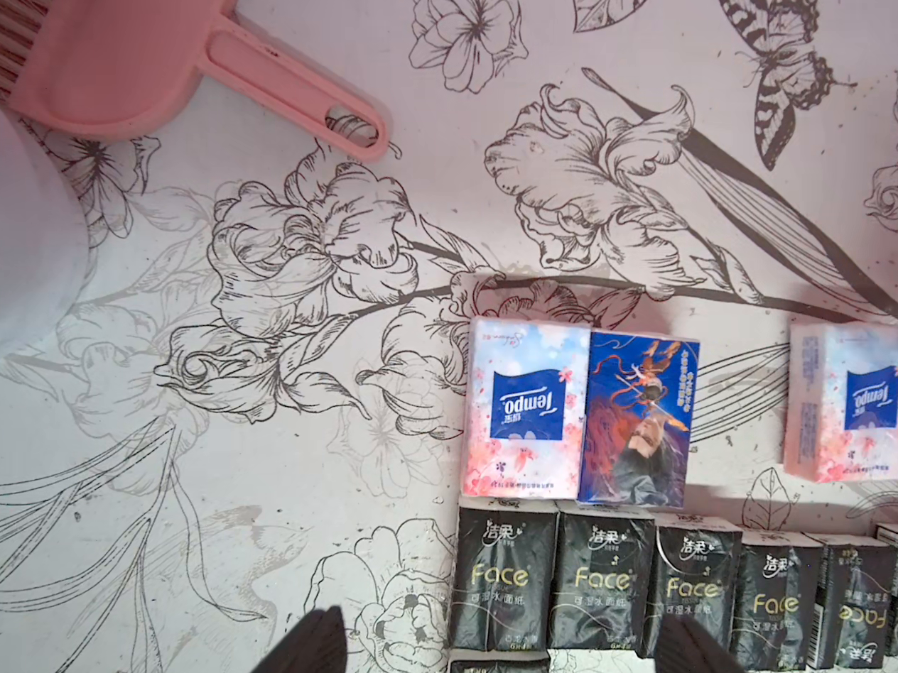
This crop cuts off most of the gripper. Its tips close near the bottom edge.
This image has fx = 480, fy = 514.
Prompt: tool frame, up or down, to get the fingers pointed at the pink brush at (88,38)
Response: Up

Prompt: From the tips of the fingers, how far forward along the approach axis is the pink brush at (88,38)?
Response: 6.5 in

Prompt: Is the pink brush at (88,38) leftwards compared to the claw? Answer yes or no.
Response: Yes

